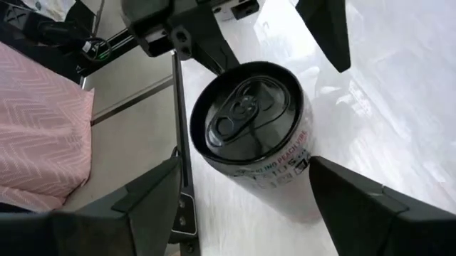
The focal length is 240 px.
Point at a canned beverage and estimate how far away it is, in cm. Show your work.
Position in the image: (252, 119)
Edges: (195, 145), (312, 139)
Size in the image = √((312 - 195)² + (145 - 139)²) = 117 px
Actual size ≈ 5.5 cm
Depth = focal length × actual size / size in the image = 240 × 5.5 / 117 = 11.3 cm
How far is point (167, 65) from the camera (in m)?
2.049
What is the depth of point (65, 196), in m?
1.717
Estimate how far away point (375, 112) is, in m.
0.236
